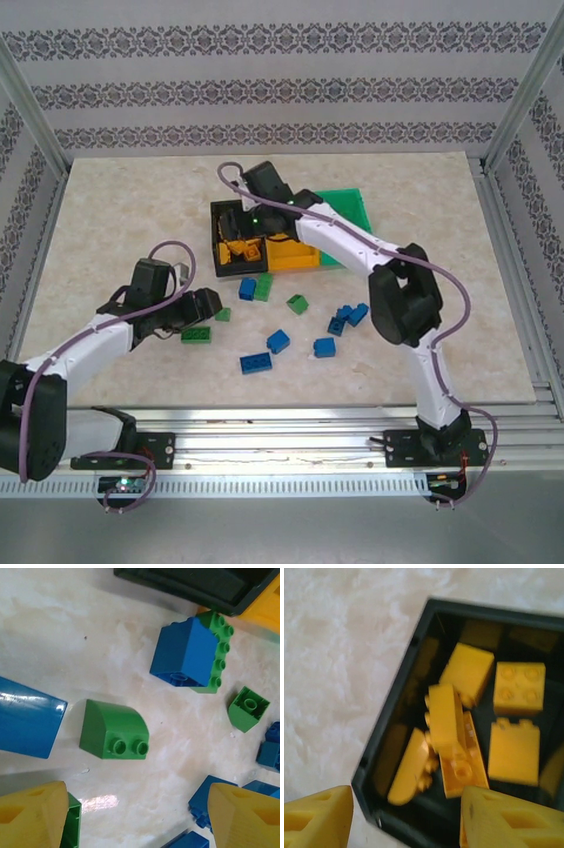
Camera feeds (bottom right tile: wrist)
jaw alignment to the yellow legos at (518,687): 0.080 meters right and 0.016 meters up
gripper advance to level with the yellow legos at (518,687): 0.084 meters
